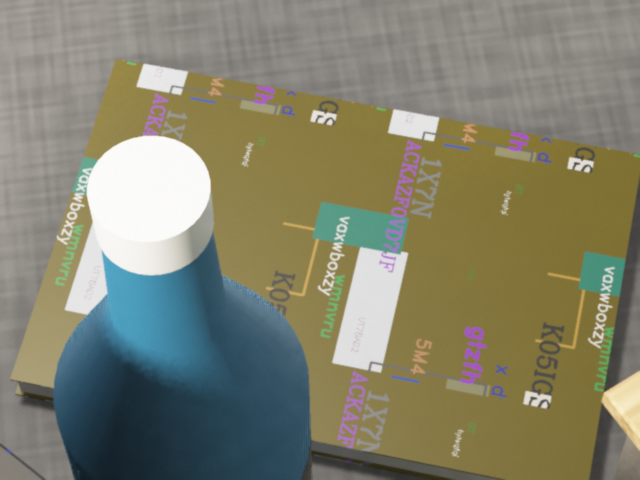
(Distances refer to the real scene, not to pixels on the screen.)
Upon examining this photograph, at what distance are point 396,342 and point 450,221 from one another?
6.0 cm

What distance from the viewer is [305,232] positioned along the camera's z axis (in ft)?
2.611

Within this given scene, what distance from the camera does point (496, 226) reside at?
0.797 metres

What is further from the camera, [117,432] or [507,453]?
[507,453]

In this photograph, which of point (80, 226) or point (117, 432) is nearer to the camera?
point (117, 432)

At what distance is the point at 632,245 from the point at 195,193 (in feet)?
1.223

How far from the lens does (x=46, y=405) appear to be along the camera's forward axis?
0.775 metres

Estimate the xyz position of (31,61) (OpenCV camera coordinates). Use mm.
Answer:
(-128, -79, 856)

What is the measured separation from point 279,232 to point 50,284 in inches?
3.76

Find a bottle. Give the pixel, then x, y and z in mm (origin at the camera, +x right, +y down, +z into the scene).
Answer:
(176, 341), at (-38, 27, 514)

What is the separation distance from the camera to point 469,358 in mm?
767

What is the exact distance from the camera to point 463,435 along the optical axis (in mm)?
751

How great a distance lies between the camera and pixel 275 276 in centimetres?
78.6

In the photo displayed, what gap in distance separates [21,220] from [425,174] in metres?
0.171

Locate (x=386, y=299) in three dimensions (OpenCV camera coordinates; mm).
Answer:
(27, 24, 781)

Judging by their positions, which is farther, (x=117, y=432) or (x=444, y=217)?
(x=444, y=217)

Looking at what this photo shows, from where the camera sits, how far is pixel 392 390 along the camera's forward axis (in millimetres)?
761

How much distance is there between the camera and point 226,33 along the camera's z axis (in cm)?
86.3
